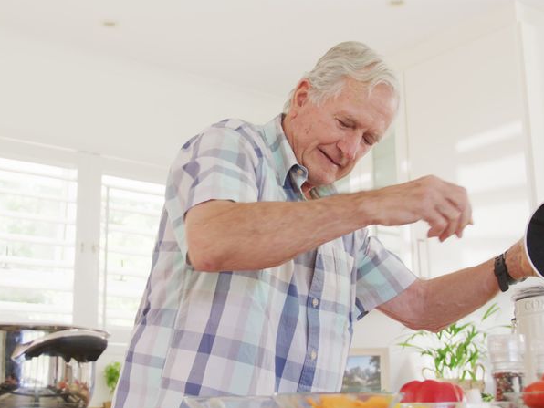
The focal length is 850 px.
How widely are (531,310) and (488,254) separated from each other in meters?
2.70

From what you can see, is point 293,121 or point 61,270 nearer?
point 293,121

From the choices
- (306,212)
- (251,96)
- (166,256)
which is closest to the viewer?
(306,212)

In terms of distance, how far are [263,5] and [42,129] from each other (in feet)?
3.98

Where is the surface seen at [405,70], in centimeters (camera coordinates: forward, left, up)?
(453, -70, 70)

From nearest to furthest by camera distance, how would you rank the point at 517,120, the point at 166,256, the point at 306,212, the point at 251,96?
the point at 306,212, the point at 166,256, the point at 517,120, the point at 251,96

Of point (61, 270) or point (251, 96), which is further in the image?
point (251, 96)

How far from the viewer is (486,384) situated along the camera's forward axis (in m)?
1.28

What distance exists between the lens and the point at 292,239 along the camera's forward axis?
1.27 meters

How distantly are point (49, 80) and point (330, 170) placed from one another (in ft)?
9.28

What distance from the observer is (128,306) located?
4198 millimetres

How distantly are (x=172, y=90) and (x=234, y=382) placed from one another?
3370 mm

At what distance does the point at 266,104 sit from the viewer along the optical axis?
504 cm

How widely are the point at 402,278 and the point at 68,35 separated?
9.38 ft

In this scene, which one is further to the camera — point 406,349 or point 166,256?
point 406,349

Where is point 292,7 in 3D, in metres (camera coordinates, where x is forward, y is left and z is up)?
(3.97, -0.09, 0.91)

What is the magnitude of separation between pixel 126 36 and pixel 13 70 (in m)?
0.58

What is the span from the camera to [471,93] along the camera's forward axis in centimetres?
417

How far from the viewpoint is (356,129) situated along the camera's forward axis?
1.64 m

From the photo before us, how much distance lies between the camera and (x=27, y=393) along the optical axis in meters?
0.91

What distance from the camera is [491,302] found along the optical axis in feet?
13.3

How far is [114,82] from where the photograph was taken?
440cm

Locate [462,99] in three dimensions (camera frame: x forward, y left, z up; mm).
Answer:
(4222, -933, 515)
